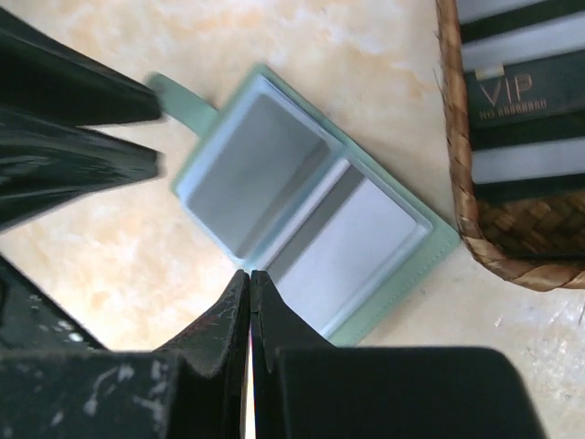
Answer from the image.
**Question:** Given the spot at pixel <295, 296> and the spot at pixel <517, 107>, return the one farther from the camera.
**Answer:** When the spot at pixel <295, 296> and the spot at pixel <517, 107> are compared by camera distance, the farther is the spot at pixel <295, 296>.

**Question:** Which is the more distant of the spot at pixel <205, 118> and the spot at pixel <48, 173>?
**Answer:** Ranking the spot at pixel <205, 118> and the spot at pixel <48, 173> by depth, the farther comes out as the spot at pixel <205, 118>.

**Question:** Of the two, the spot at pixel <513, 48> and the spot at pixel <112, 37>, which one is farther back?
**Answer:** Of the pair the spot at pixel <513, 48> and the spot at pixel <112, 37>, the one farther out is the spot at pixel <112, 37>.

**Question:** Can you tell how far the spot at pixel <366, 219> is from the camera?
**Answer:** Measured from the camera, the spot at pixel <366, 219> is 20.8 centimetres away.

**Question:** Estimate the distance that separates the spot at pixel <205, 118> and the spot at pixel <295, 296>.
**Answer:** Measured point to point, the spot at pixel <205, 118> and the spot at pixel <295, 296> are 13.0 centimetres apart.

